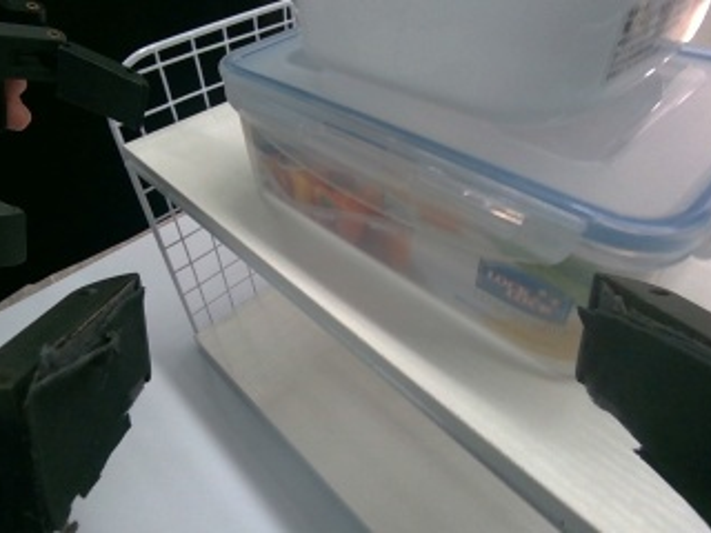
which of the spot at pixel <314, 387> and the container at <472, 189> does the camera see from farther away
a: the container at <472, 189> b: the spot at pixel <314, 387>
b
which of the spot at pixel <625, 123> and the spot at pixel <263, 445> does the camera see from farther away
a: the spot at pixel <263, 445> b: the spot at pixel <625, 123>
a
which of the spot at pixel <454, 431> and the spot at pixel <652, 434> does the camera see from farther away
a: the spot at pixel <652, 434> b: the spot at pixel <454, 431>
b
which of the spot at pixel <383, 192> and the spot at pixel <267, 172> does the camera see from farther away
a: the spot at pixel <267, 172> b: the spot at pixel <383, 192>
a
